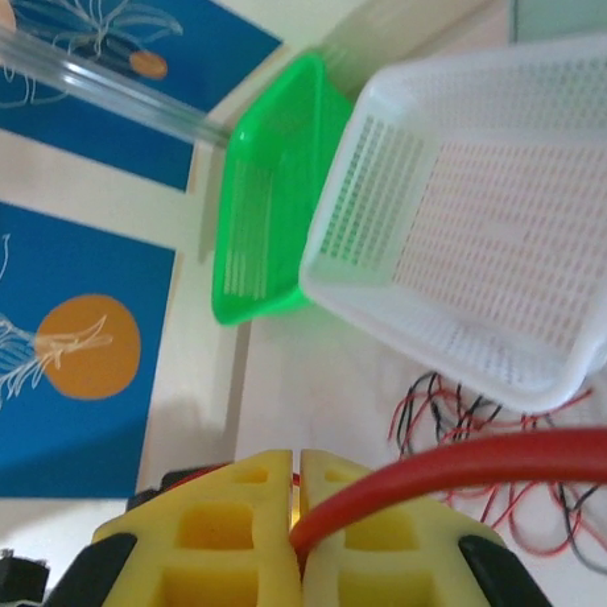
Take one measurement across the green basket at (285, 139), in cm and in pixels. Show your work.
Real span ≈ 37.9 cm
Opposite edges: (245, 319), (307, 54)
Apparent span = √((307 − 245)² + (319 − 54)²) = 272 px
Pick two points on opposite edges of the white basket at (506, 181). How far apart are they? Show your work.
Real span ≈ 26.2 cm
Opposite edges: (425, 363), (563, 42)
Apparent span = √((563 − 425)² + (363 − 42)²) = 349 px
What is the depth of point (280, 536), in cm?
6.4
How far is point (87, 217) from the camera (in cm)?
82.4
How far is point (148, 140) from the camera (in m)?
0.902
